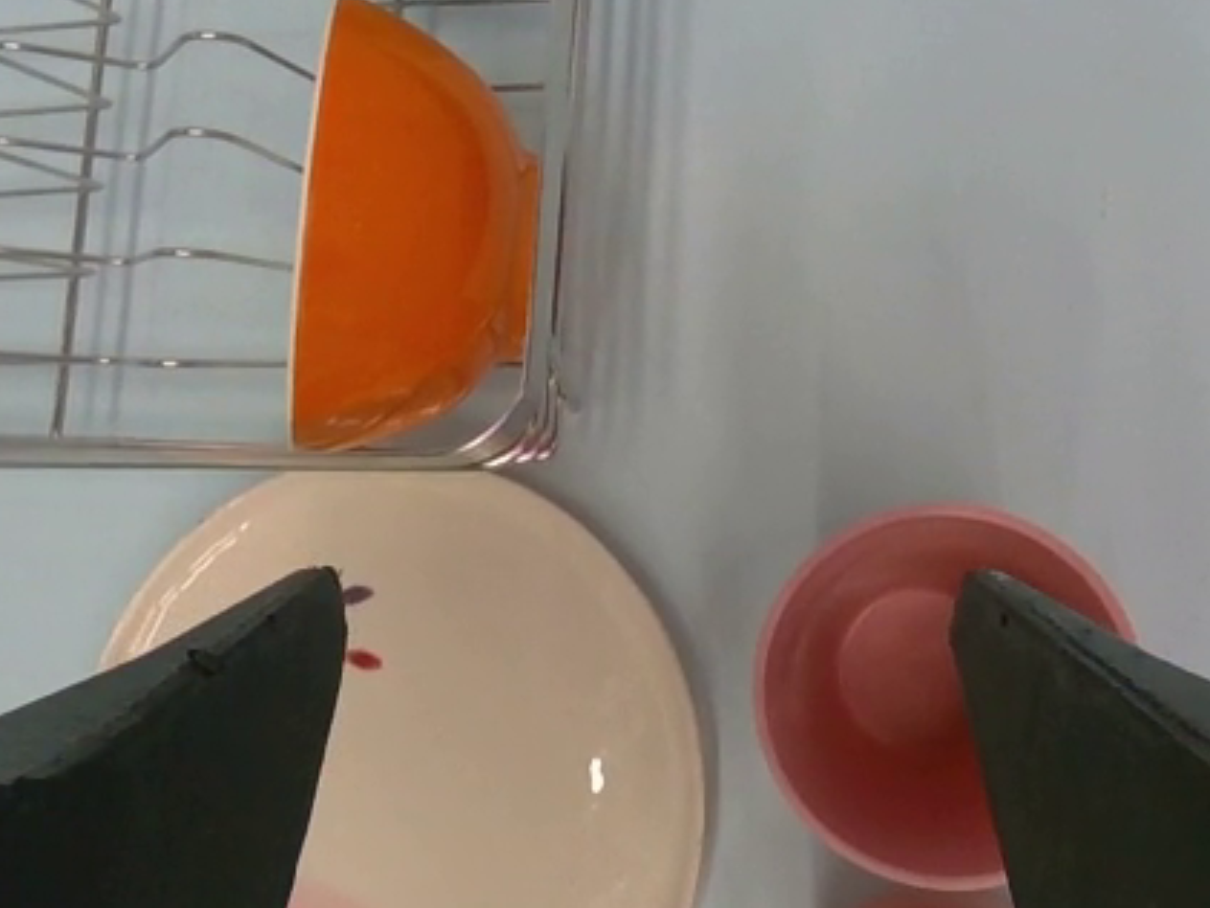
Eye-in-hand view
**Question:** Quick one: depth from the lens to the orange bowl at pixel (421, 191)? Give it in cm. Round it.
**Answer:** 24 cm

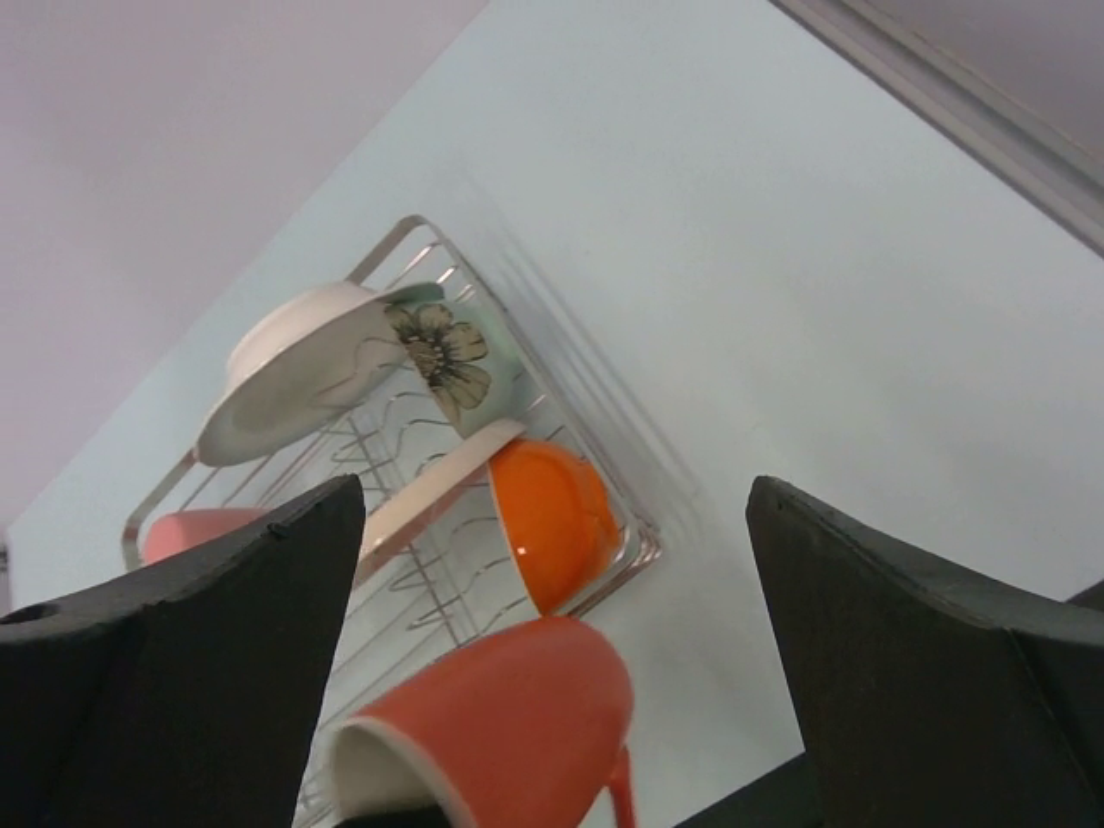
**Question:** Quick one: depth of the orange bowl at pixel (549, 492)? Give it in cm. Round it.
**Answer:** 37 cm

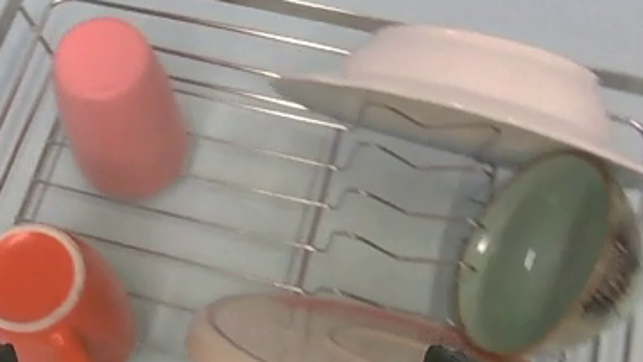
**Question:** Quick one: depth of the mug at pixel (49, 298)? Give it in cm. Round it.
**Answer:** 34 cm

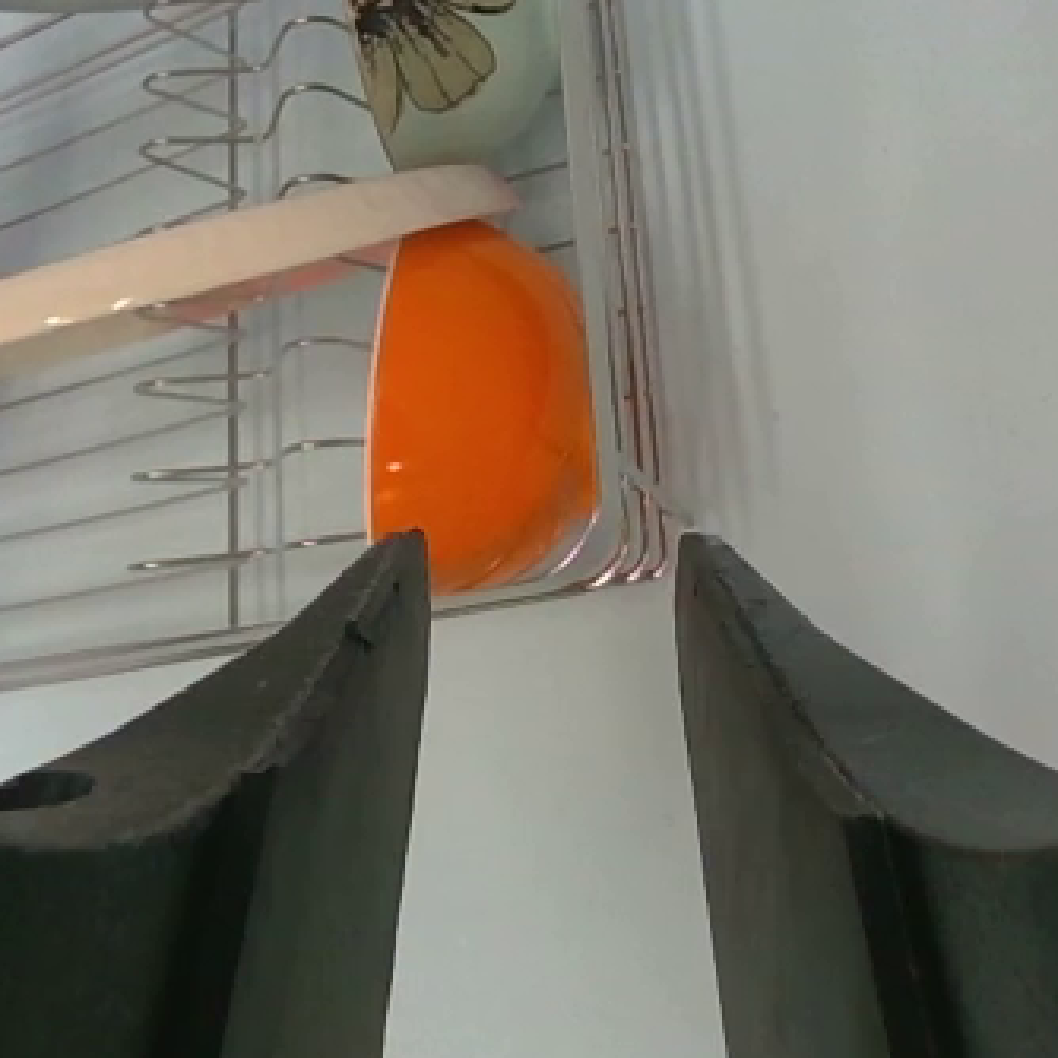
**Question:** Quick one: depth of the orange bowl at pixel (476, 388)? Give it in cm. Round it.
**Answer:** 30 cm

